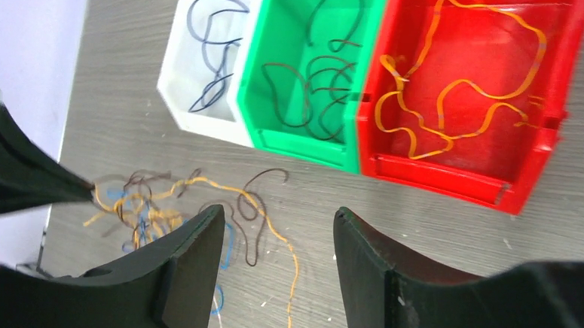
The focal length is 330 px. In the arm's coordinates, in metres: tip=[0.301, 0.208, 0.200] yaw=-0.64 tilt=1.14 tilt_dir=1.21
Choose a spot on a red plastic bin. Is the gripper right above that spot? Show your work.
Red plastic bin: at (483, 49)
Where the gripper would land: (381, 223)
Gap right in the picture ≈ 0.098 m
Gap up in the picture ≈ 0.143 m
Picture right, in the arm's axes = (cos(yaw), sin(yaw)) = (cos(-0.64), sin(-0.64)) = (0.802, -0.597)
Picture up, in the arm's axes = (-sin(yaw), cos(yaw)) = (0.597, 0.802)
Move = gap right × picture right + gap up × picture up = 0.098 × (0.802, -0.597) + 0.143 × (0.597, 0.802) = (0.164, 0.056) m
New position = tip + move = (0.301, 0.208) + (0.164, 0.056) = (0.465, 0.264) m
Length of the move = √(0.164² + 0.056²) = 0.173 m
Lined up (within 0.02 m)? 0.173 ≥ 0.02, so no
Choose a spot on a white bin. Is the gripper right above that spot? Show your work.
White bin: at (188, 74)
Where the gripper would land: (381, 223)
Gap right in the picture ≈ -0.204 m
Gap up in the picture ≈ 0.180 m
Picture right, in the arm's axes = (cos(yaw), sin(yaw)) = (cos(-0.64), sin(-0.64)) = (0.802, -0.597)
Picture up, in the arm's axes = (-sin(yaw), cos(yaw)) = (0.597, 0.802)
Move = gap right × picture right + gap up × picture up = -0.204 × (0.802, -0.597) + 0.180 × (0.597, 0.802) = (-0.056, 0.266) m
New position = tip + move = (0.301, 0.208) + (-0.056, 0.266) = (0.245, 0.474) m
Length of the move = √((-0.056)² + 0.266²) = 0.272 m
Lined up (within 0.02 m)? 0.272 ≥ 0.02, so no
